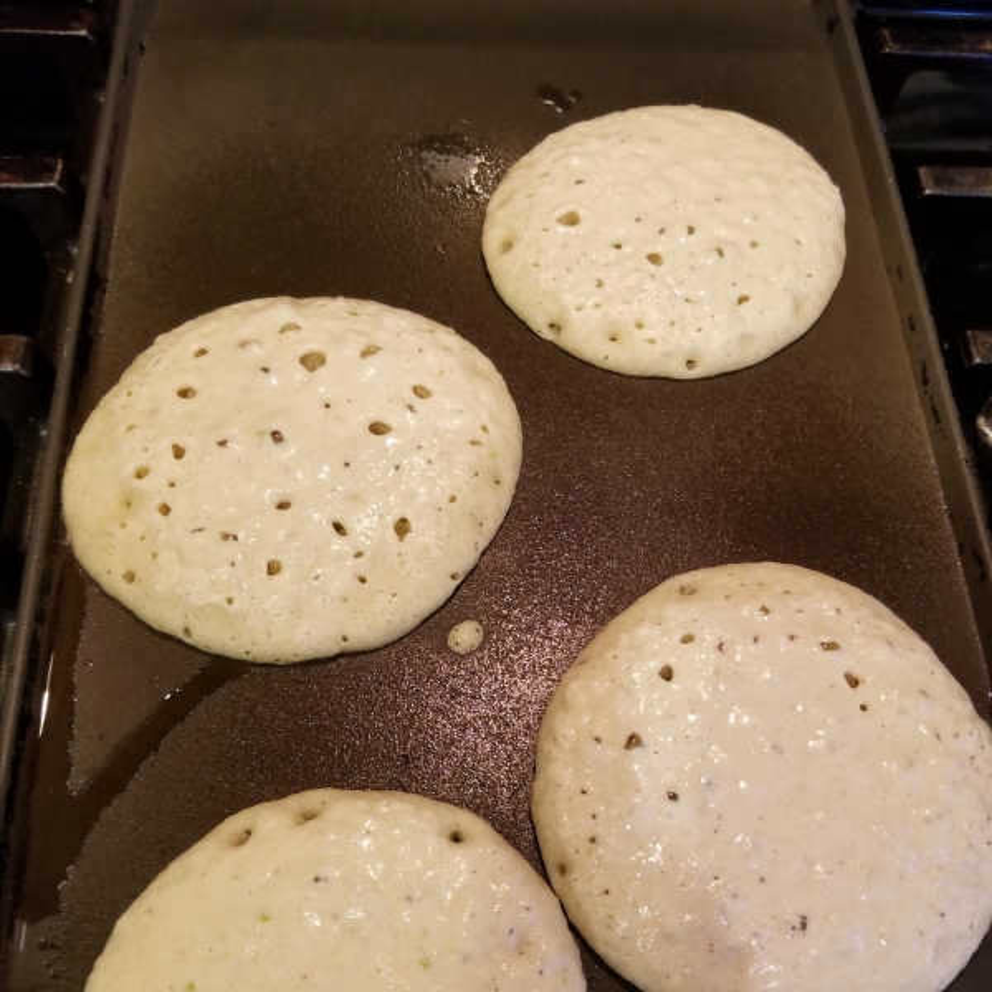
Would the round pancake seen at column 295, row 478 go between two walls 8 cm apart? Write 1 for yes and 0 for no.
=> 0
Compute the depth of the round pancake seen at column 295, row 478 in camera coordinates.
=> About 37.1 cm.
